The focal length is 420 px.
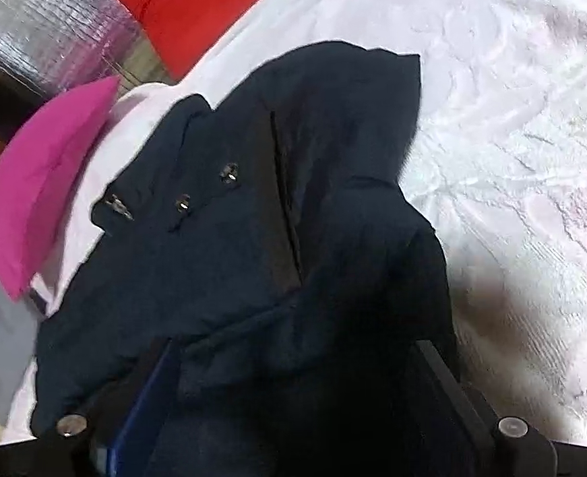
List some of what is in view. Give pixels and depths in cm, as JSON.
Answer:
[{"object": "jacket", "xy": [280, 231], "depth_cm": 20.7}]

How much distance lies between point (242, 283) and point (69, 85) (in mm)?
1059

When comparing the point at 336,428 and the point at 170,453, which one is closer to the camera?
the point at 336,428

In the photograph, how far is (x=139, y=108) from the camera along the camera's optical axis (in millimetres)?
658

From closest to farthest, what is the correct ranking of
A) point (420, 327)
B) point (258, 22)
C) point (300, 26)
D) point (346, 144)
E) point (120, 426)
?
1. point (120, 426)
2. point (420, 327)
3. point (346, 144)
4. point (300, 26)
5. point (258, 22)

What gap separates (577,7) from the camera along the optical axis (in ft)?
0.572

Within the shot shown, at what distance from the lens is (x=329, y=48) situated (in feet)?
0.887

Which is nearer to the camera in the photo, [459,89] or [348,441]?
[348,441]

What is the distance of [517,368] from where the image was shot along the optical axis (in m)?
0.131

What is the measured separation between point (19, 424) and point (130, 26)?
935mm

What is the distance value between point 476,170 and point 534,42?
0.315 ft

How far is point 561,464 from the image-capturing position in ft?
0.208

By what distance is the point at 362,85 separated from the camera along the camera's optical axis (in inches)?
8.72

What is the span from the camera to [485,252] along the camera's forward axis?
16.3cm

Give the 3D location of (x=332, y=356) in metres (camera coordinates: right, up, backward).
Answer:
(0.017, -0.051, -0.172)

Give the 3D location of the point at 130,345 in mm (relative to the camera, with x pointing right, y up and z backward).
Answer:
(-103, -68, -242)

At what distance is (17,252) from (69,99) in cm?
26.9

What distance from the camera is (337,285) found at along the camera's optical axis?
171 mm
